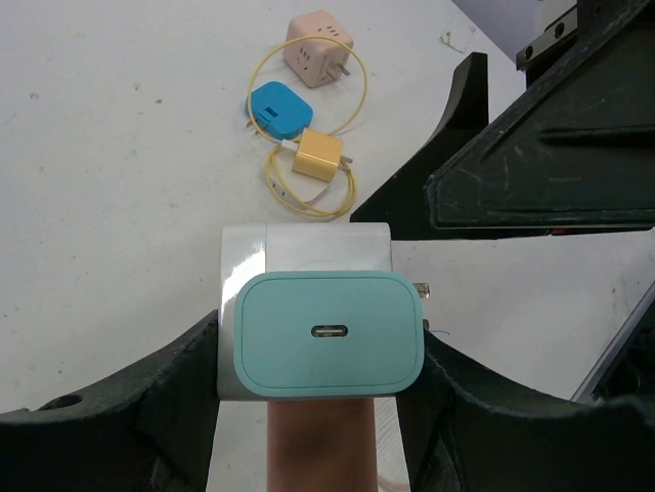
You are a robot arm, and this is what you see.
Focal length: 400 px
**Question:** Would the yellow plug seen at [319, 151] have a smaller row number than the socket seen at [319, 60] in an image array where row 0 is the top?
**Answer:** no

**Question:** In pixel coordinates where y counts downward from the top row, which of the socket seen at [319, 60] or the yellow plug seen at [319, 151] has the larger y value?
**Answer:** the yellow plug

